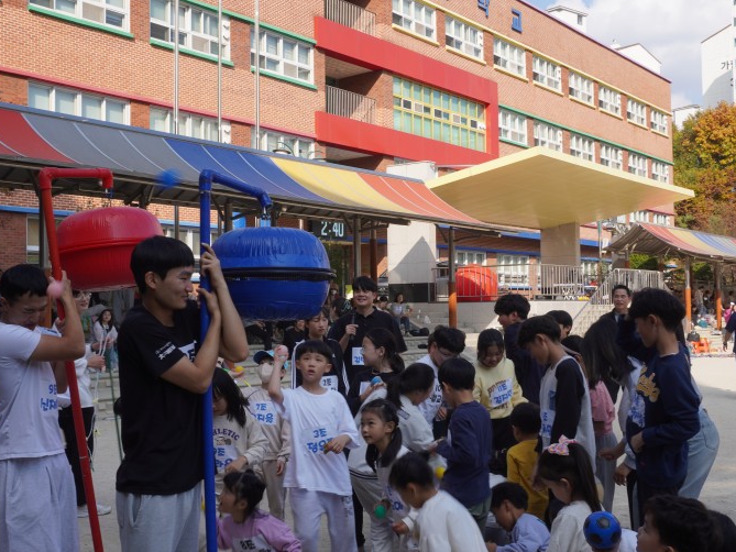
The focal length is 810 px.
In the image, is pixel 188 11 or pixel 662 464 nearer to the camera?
pixel 662 464

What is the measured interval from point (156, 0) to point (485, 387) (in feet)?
74.6

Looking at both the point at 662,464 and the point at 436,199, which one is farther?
the point at 436,199

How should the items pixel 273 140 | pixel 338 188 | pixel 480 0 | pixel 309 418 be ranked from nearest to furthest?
pixel 309 418, pixel 338 188, pixel 273 140, pixel 480 0

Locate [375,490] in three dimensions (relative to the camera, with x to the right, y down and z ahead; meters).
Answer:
(0.05, 1.57, 5.91)

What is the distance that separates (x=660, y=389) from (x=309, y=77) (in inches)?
1071

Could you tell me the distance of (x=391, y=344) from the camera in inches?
267

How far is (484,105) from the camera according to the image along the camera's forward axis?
128ft

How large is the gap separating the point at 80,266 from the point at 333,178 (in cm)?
1610

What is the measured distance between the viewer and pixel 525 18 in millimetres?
42850

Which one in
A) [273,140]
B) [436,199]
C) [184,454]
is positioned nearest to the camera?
[184,454]

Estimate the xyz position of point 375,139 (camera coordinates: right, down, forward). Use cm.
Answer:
(30, -541, 3207)

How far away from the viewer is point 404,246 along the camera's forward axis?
28.5m

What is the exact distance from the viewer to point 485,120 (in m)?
39.0

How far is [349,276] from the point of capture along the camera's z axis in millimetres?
29275

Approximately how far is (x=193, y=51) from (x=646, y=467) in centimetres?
2421

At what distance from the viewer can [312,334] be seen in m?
7.17

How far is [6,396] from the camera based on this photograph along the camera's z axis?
12.5ft

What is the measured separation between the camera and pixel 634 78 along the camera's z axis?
174 ft

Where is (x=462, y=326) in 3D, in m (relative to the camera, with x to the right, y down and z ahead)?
(3.10, 1.64, 26.71)

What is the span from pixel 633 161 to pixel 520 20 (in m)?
15.2

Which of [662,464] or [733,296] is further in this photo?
[733,296]

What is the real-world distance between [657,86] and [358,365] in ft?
178
